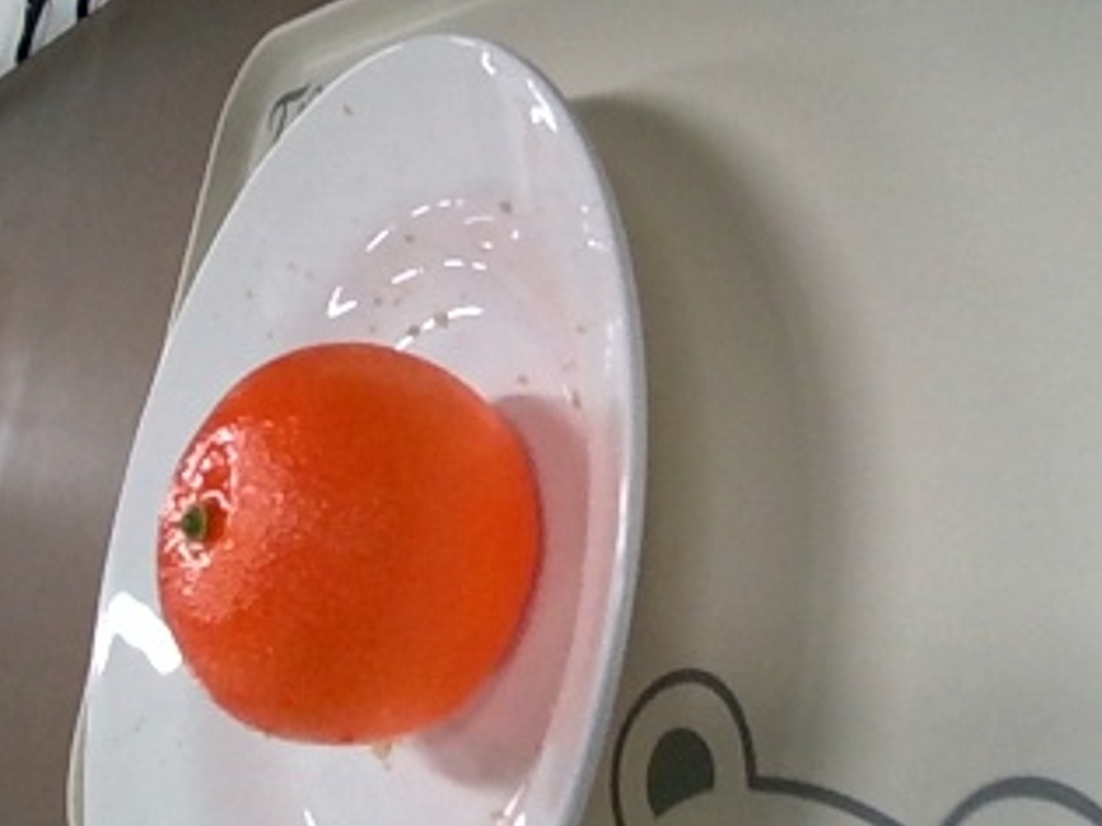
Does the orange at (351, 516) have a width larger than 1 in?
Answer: Yes
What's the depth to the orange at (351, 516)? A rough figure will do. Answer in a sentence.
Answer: The depth of the orange at (351, 516) is 23 cm.
